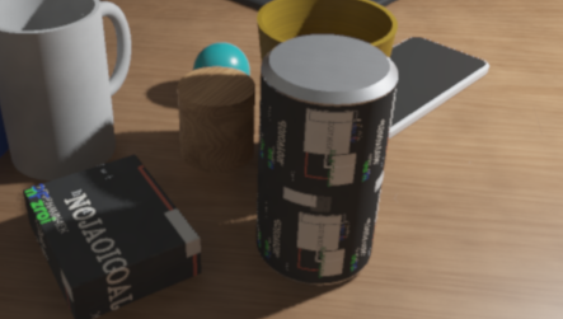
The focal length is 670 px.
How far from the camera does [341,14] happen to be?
1.396ft

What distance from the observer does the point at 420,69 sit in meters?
0.557

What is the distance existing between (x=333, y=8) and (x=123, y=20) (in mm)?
149

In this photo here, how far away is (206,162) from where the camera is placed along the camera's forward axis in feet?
1.449

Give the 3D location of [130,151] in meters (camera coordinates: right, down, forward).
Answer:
(-0.106, -0.005, 0.461)

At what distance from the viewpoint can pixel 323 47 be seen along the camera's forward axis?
33.3cm

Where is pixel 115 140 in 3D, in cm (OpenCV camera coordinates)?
(-11.7, -1.3, 46.1)

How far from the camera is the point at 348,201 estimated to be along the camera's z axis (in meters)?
0.334

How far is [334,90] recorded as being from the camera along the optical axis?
0.983ft

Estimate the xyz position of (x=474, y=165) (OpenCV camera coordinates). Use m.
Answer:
(0.130, 0.004, 0.466)

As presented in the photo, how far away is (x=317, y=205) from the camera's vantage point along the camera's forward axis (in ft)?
1.093

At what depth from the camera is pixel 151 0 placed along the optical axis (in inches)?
26.56

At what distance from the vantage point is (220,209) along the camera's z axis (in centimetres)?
41.7
